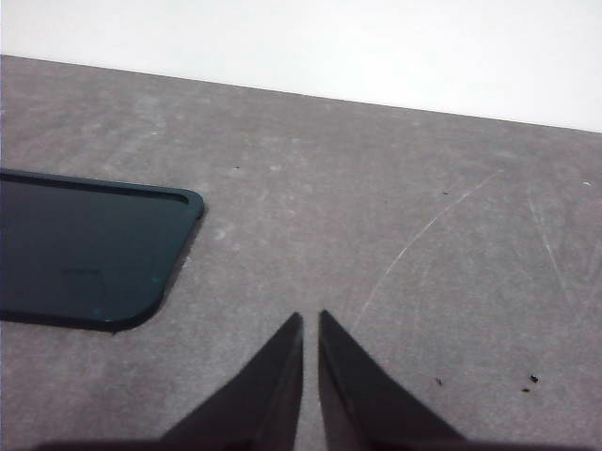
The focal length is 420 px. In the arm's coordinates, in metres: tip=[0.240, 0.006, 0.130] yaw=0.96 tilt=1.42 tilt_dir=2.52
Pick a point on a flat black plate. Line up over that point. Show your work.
Flat black plate: pixel (86, 248)
Spot straight below the gripper: below the picture
Gap right in the picture ≈ -0.158 m
Gap up in the picture ≈ 0.169 m
Picture right, in the arm's axes = (cos(yaw), sin(yaw)) = (cos(0.96), sin(0.96)) = (0.574, 0.819)
Picture up, in the arm's axes = (-sin(yaw), cos(yaw)) = (-0.819, 0.574)
Move = gap right × picture right + gap up × picture up = -0.158 × (0.574, 0.819) + 0.169 × (-0.819, 0.574) = (-0.229, -0.032) m
Target = tip + move = (0.240, 0.006) + (-0.229, -0.032) = (0.011, -0.026) m
Length of the move = √((-0.229)² + (-0.032)²) = 0.231 m
Lined up before moving (within 0.02 m)? 0.231 ≥ 0.02, so no
